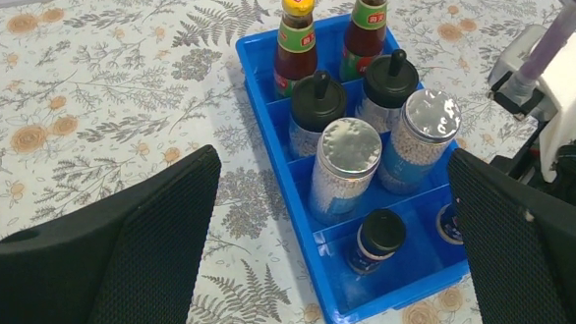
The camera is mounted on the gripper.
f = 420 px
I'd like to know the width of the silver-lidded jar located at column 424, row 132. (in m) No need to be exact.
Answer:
0.05 metres.
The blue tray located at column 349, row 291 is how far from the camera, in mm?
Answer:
453 millimetres.
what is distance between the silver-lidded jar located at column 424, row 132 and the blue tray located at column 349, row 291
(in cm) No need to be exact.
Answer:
20 centimetres.
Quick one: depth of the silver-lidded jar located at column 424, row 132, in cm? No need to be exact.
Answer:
40 centimetres.
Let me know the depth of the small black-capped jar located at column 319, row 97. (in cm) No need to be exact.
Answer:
45 centimetres.
